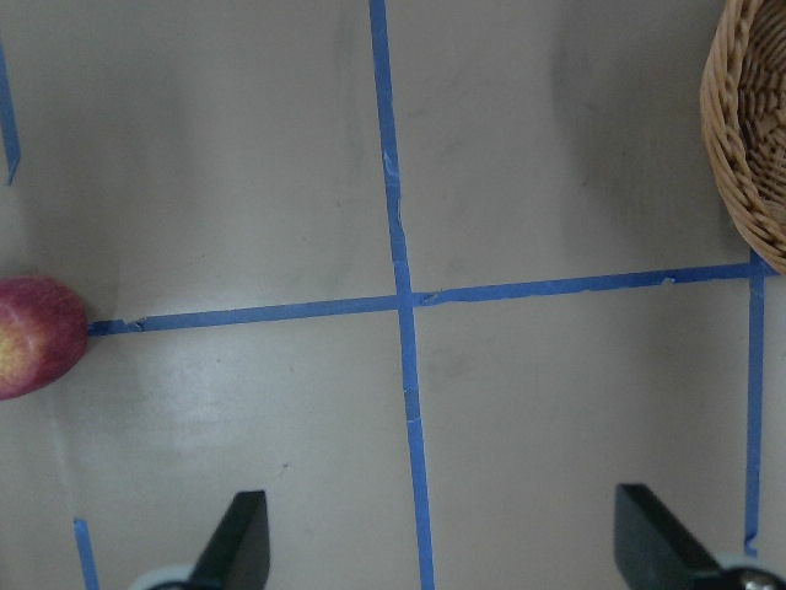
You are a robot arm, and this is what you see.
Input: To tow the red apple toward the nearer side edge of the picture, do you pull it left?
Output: Yes.
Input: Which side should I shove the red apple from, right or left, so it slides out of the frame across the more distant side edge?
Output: Left.
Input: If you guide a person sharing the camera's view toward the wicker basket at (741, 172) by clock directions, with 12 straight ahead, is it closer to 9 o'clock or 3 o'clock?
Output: 3 o'clock.
